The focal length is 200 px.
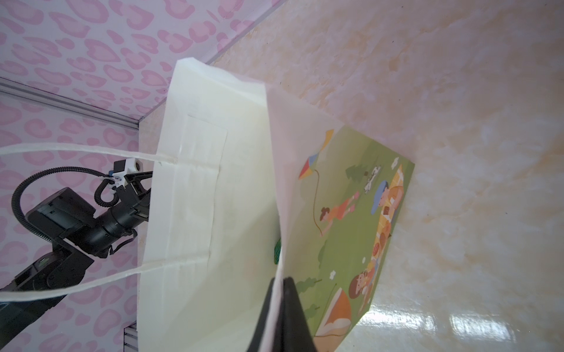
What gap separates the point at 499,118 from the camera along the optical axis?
0.234 m

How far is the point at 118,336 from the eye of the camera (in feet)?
2.224

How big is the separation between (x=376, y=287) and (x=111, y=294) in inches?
33.94

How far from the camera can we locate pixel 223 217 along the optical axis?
0.668ft

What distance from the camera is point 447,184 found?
0.837 ft

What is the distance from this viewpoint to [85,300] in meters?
0.631

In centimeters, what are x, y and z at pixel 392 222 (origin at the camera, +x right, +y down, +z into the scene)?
(15.4, 5.9, 26.9)

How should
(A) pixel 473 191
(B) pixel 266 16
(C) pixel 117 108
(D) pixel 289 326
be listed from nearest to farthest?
(D) pixel 289 326 < (A) pixel 473 191 < (B) pixel 266 16 < (C) pixel 117 108

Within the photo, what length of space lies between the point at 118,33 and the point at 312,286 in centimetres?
68.6

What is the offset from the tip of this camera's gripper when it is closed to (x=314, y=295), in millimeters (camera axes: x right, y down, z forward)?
(26, 30, 48)

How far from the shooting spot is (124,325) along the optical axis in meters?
0.694

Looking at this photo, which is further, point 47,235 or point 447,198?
point 47,235

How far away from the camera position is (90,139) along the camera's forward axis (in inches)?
28.40

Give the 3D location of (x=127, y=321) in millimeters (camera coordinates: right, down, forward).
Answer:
(-549, 487, 704)

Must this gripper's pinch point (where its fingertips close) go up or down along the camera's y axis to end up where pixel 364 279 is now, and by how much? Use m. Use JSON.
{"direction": "down", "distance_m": 0.063}

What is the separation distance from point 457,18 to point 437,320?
0.373 meters

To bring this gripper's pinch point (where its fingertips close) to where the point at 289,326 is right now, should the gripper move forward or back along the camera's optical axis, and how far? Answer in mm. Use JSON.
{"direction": "back", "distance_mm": 30}

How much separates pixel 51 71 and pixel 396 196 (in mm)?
915

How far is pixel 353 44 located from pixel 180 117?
327 millimetres

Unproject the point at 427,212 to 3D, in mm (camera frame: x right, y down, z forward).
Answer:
(197, 45, 264)

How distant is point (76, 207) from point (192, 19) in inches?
18.02

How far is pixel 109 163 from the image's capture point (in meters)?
0.755

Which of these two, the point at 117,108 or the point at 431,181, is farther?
the point at 117,108

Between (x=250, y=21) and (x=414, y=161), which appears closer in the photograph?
(x=414, y=161)

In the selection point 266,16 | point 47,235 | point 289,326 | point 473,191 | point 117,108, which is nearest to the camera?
point 289,326

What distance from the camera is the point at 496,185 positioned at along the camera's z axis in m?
0.230

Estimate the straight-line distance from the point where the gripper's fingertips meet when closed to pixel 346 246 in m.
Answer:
0.095
